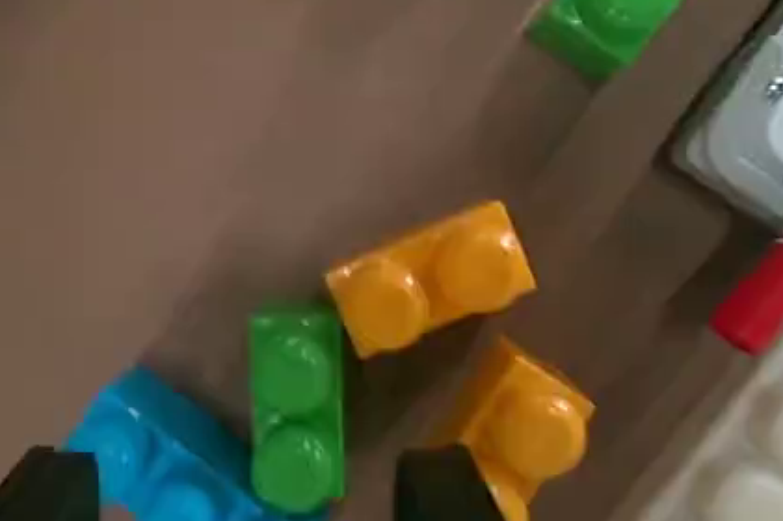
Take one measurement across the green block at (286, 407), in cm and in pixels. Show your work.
Real size ≈ 3.0 cm
Edges: (252, 407), (343, 407)
Size in pixels = 343 − 252 = 91 px
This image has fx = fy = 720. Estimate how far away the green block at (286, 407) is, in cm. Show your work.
Distance from the camera = focal length × real size / size in pixels = 720 × 3.0 / 91 = 23.7 cm
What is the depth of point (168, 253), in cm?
28.2
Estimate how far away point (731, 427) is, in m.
0.240
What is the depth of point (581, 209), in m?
0.263
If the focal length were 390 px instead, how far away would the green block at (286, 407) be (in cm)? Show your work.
Distance from the camera = focal length × real size / size in pixels = 390 × 3.0 / 91 = 12.9 cm
